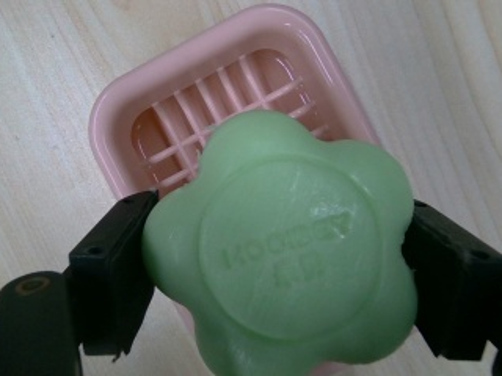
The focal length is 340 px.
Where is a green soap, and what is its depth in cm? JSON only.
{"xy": [273, 238], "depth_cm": 6.7}
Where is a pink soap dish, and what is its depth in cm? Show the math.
Position in the image: (259, 63)
Edge pixels: (89, 130), (339, 68)
Size in pixels = √((339 − 89)² + (130 − 68)²) = 258 px
Physical size ≈ 8.0 cm
Distance from the camera = focal length × physical size ÷ size in pixels = 340 × 8.0 ÷ 258 = 10.5 cm
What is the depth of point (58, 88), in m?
0.14
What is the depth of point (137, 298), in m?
0.08
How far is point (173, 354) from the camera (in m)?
0.15
